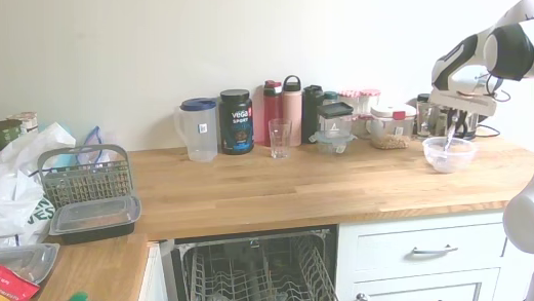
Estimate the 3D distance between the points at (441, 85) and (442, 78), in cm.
2.8
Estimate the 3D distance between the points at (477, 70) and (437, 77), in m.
0.098
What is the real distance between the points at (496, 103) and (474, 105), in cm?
6.2
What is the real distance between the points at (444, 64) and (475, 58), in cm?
13.1
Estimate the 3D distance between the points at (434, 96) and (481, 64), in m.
0.352
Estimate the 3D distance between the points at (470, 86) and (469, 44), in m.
0.188
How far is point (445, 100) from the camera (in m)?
1.306
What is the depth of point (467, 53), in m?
0.969
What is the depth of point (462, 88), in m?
1.124
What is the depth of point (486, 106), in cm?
125.0
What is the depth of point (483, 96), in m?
1.218
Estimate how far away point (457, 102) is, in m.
1.289
